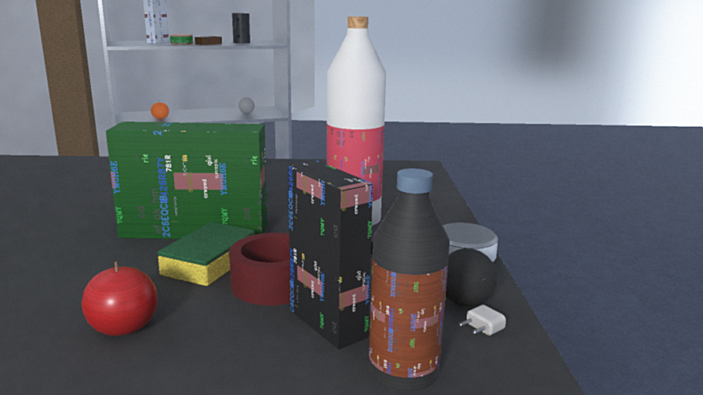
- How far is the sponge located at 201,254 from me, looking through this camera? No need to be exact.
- 721 millimeters
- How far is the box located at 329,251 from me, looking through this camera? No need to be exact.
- 568 millimeters
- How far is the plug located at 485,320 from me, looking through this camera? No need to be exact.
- 618 millimeters
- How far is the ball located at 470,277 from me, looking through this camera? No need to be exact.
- 643 millimeters
